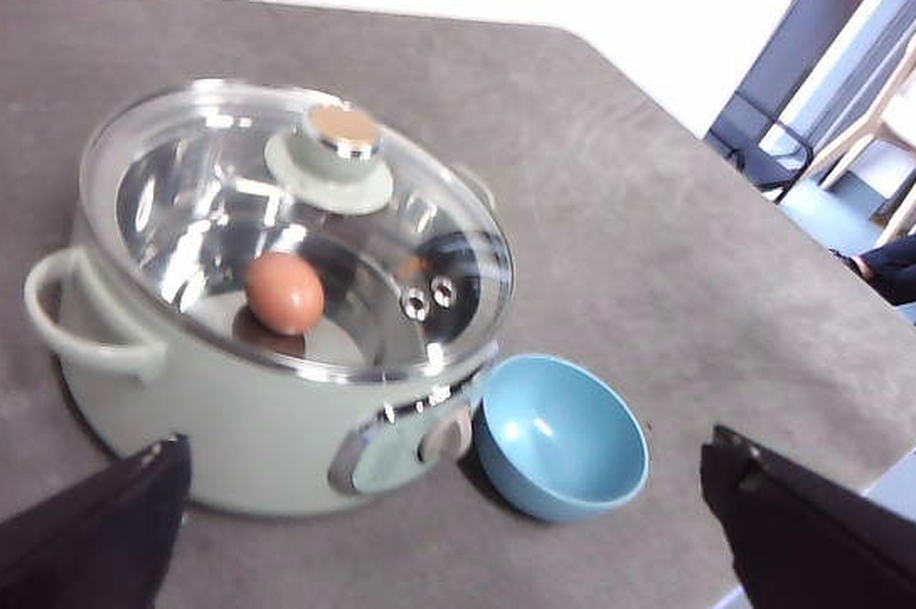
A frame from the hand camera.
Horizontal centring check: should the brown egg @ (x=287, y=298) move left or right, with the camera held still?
right
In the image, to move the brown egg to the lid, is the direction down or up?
up
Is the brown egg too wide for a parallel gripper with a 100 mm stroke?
no
